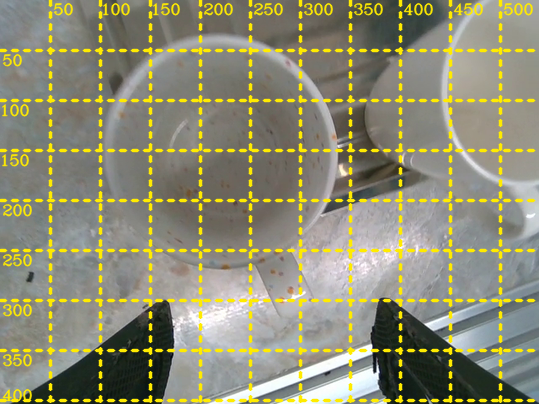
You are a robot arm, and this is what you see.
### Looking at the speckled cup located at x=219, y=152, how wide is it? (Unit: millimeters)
90 mm

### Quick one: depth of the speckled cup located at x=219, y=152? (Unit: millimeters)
219 mm

